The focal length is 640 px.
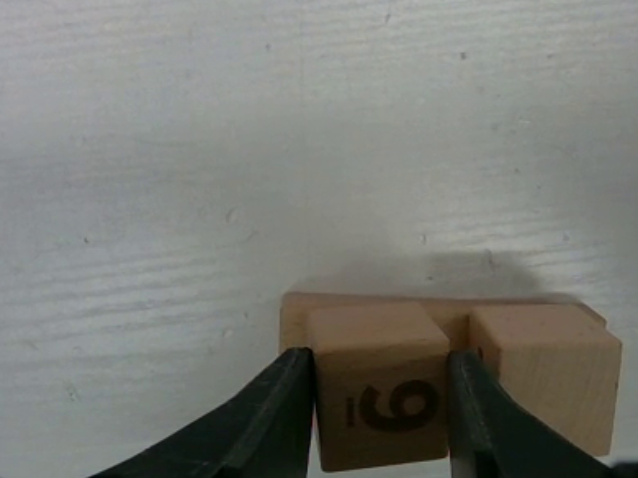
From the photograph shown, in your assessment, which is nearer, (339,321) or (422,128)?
(339,321)

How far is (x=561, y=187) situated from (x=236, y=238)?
0.091m

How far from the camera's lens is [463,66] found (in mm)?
168

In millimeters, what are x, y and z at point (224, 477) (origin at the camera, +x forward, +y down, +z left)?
(77, 29, 11)

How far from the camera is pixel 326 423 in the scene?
136 millimetres

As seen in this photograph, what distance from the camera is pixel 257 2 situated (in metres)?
0.165

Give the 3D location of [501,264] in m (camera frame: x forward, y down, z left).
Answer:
(0.179, 0.007, -0.052)

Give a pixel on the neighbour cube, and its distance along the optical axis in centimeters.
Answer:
[550, 375], 13.9 centimeters

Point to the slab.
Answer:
(350,315)

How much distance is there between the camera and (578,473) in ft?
0.234

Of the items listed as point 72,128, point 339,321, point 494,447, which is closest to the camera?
point 494,447

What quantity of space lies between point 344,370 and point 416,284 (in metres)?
0.053

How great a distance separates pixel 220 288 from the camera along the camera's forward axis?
0.179 meters

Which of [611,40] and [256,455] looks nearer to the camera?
[256,455]

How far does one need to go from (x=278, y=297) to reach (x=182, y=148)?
0.046 meters

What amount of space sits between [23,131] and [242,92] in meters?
0.054

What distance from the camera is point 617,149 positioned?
0.565ft

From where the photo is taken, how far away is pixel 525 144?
0.172m

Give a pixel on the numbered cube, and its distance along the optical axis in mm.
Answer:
[383, 413], 136 mm

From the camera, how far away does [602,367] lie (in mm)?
139
